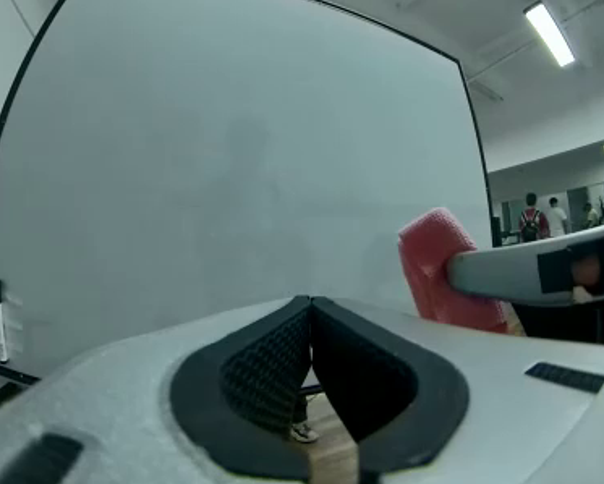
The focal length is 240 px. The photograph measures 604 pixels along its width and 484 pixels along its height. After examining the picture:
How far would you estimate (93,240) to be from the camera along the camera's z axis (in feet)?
1.049

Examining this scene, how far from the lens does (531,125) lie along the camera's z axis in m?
2.657

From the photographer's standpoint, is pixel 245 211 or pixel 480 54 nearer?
pixel 245 211

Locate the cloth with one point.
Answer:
[444,258]

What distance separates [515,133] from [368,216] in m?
4.427

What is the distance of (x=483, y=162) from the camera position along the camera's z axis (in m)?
0.630

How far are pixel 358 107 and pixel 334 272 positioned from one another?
36.0 cm

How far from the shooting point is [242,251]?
0.406 meters

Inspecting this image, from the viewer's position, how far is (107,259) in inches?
12.99

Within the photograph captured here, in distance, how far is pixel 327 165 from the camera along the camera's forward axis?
0.456 metres

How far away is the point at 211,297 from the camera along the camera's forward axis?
0.391 m

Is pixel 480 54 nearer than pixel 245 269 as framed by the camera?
No

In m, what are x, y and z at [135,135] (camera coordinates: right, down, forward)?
(-0.279, -0.162, 0.332)

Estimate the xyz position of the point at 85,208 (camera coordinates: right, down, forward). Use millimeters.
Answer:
(-338, -34, 311)

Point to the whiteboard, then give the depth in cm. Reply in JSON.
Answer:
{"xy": [245, 140], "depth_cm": 39.8}

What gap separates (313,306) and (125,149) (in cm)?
40.2

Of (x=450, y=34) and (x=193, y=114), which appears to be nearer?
(x=193, y=114)

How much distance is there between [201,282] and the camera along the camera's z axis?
38.5 cm

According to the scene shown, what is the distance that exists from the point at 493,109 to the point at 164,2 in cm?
478.8
